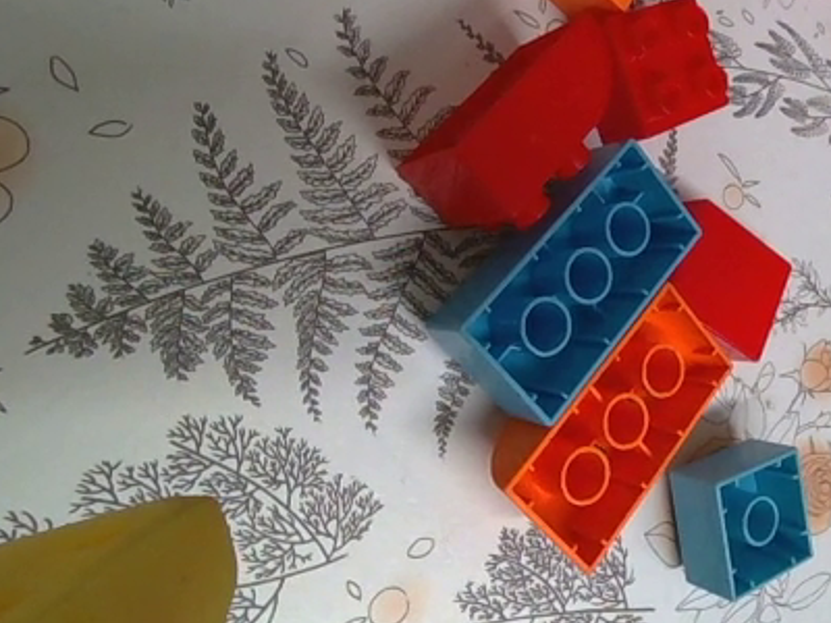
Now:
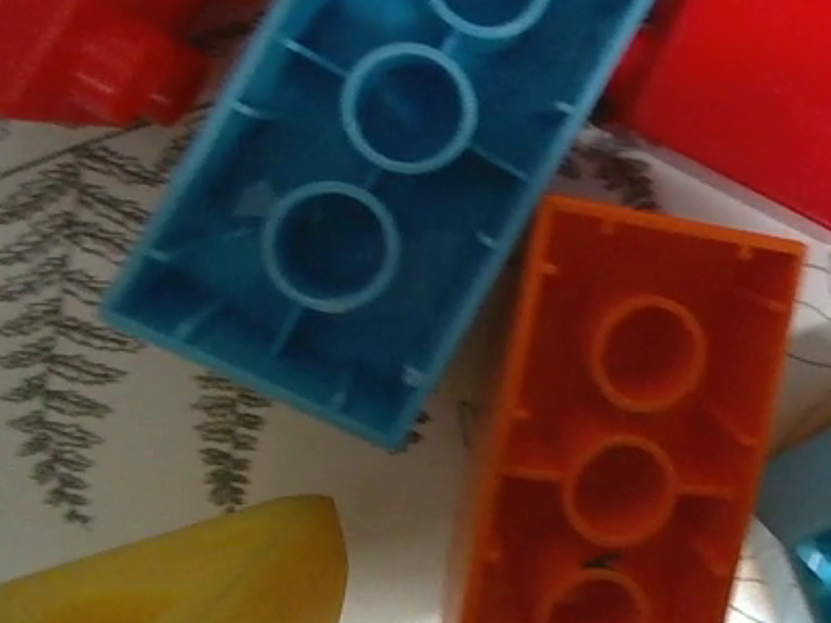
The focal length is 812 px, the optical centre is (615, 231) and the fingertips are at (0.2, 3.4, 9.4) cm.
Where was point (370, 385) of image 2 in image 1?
[547, 394]
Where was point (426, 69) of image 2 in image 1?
[598, 260]
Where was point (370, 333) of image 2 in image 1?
[552, 369]
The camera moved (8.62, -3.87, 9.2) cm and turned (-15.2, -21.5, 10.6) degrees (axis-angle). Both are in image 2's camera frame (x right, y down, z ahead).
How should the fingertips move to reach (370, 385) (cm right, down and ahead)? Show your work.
In image 1: (547, 394)
Lens distortion: small
With the camera's turn undone = (547, 394) rotated by (15.2, 21.5, -10.6) degrees = (869, 158)
Parallax in x = 869 - 370 = 499 px
Pixels from centre = 869 - 615 = 254 px
Depth = (focal length · move right - pixels from centre · move ahead) / parallax = (812 · 8.62 - 254 · 9.2) / 499 = (6999.44 - 2336.8) / 499 = 4662.64 / 499 = 9.3 cm
Right of the camera = (x - centre x) · depth / focal length = (370 - 615) · 9.3 / 812 = -2.8 cm
Down from the camera = (y - centre y) · depth / focal length = (385 - 231) · 9.3 / 812 = 1.8 cm
Offset = (right, down, depth) - fingertips = (-2.8, 1.8, 9.3) - (0.2, 3.4, 9.4) = (-3.0, -1.6, -0.1) cm
Would the fingertips close on that exact spot? maybe
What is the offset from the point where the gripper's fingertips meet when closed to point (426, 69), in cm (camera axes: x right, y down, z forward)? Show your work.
In image 1: (598, 260)
Lens distortion: small
With the camera's turn undone = (598, 260) rotated by (15.2, 21.5, -10.6) degrees = (904, 7)
Parallax in x = 904 - 426 = 478 px
Pixels from centre = 904 - 615 = 289 px
Depth = (focal length · move right - pixels from centre · move ahead) / parallax = (812 · 8.62 - 289 · 9.2) / 478 = (6999.44 - 2658.8) / 478 = 4340.64 / 478 = 9.1 cm
Right of the camera = (x - centre x) · depth / focal length = (426 - 615) · 9.1 / 812 = -2.1 cm
Down from the camera = (y - centre y) · depth / focal length = (69 - 231) · 9.1 / 812 = -1.8 cm
Offset = (right, down, depth) - fingertips = (-2.1, -1.8, 9.1) - (0.2, 3.4, 9.4) = (-2.3, -5.2, -0.3) cm
Would the fingertips close on that exact spot? no
